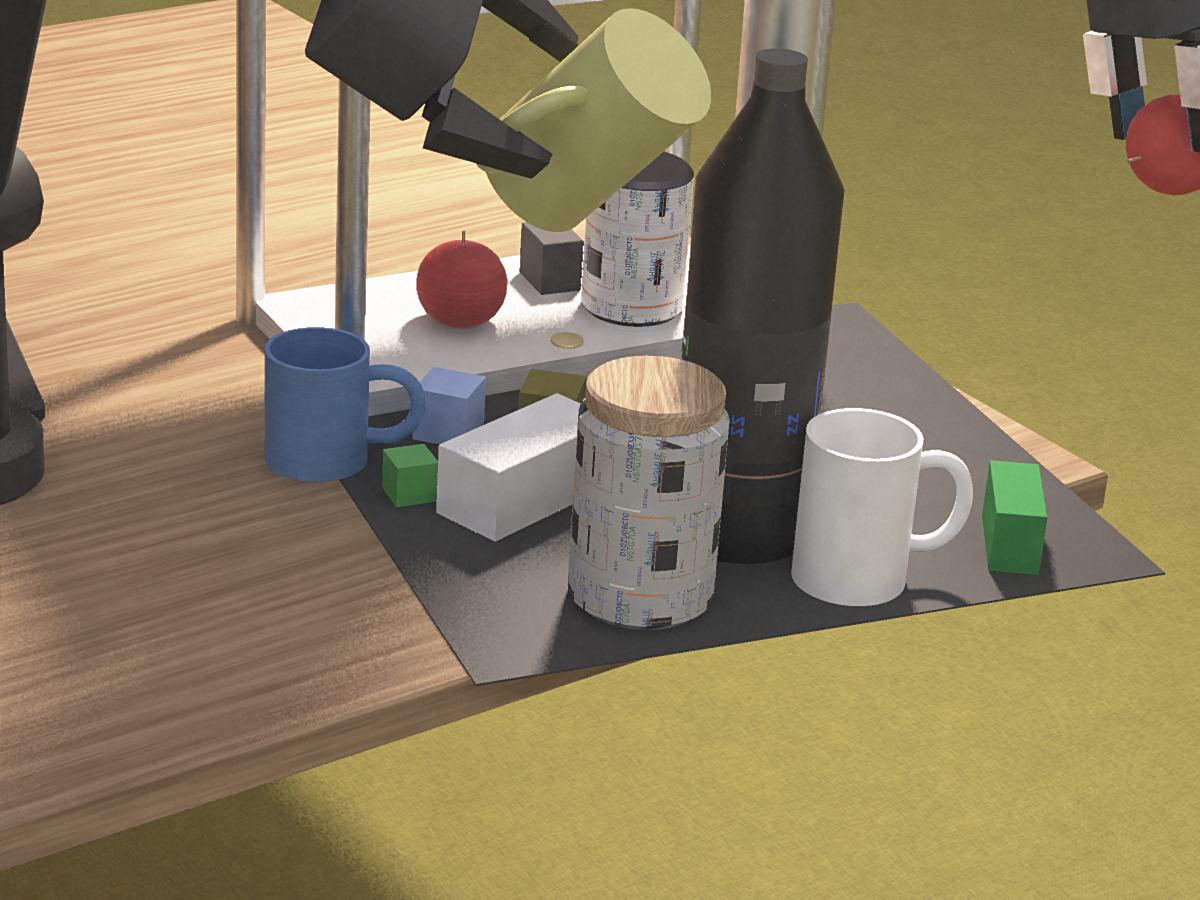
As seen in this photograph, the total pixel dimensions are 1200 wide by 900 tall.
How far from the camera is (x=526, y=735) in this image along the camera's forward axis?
272.7 centimetres

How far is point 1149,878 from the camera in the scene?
101.29 inches

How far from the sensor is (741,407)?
163.5cm

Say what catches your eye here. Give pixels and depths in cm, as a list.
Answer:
- block (510, 469): 167.4 cm
- mug (326, 404): 172.1 cm

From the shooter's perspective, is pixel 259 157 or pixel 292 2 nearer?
pixel 259 157

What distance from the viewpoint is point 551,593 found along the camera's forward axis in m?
1.636

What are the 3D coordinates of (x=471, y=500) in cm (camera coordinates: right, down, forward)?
(-7.9, 3.1, 169.0)

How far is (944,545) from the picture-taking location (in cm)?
171.9

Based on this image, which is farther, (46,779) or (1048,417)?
(1048,417)

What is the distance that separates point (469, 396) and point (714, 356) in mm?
220

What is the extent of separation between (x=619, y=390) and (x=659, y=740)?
1.215 metres

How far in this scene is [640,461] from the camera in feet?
5.079

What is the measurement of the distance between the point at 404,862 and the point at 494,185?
1211 millimetres

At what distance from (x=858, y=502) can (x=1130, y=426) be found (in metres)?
1.901

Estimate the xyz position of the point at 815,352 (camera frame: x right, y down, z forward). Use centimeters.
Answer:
(12.9, -5.8, 163.5)

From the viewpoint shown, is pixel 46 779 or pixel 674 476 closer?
pixel 46 779

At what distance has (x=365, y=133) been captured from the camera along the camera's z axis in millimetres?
1727

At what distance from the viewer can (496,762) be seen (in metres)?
2.681
